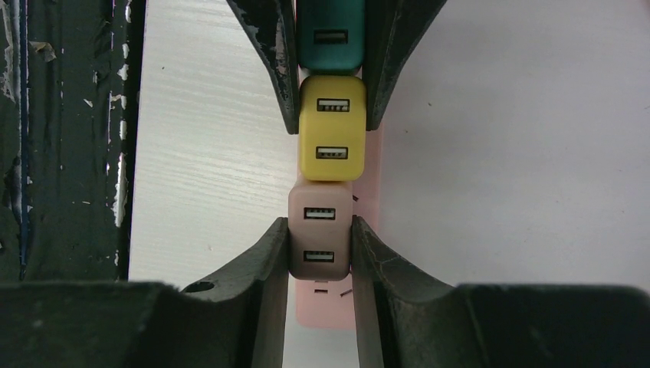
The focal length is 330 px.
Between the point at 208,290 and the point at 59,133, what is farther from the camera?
the point at 59,133

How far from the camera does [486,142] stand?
19.8 centimetres

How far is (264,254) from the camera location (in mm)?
98

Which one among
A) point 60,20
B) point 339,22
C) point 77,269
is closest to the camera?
point 339,22

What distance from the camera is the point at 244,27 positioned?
9.1 centimetres

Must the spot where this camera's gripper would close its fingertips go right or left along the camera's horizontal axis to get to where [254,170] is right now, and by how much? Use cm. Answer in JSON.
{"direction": "left", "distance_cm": 4.0}

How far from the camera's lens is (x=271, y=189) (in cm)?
20.6

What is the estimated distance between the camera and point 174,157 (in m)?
0.20

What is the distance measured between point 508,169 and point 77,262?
280mm

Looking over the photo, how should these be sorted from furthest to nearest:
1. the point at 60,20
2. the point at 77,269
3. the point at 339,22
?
the point at 77,269 → the point at 60,20 → the point at 339,22

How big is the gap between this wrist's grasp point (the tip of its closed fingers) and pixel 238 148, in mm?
82

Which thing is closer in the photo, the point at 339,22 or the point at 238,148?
the point at 339,22

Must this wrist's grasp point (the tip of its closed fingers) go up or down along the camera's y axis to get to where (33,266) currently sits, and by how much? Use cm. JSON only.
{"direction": "down", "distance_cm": 3.6}

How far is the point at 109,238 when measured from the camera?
21.2 cm

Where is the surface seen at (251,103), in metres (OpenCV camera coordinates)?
(-0.043, -0.049, 0.197)

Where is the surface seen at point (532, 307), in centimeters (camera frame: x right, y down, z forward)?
(2.1, 1.2, 3.3)

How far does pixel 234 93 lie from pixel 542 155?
18.8cm

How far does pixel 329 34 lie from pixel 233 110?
97 mm

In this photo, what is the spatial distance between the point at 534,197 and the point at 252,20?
0.638 ft

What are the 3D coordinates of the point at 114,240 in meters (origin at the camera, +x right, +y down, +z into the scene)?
(-0.135, 0.036, 0.213)

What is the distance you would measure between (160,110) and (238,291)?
6.66 inches

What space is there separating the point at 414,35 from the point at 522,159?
143 mm

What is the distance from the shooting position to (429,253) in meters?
0.21

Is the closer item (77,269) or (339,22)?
(339,22)

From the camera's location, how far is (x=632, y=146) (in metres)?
0.20

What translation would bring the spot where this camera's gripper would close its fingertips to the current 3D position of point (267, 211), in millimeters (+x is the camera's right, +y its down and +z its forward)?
(-34, 0, 58)

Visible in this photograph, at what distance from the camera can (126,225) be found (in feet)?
0.70
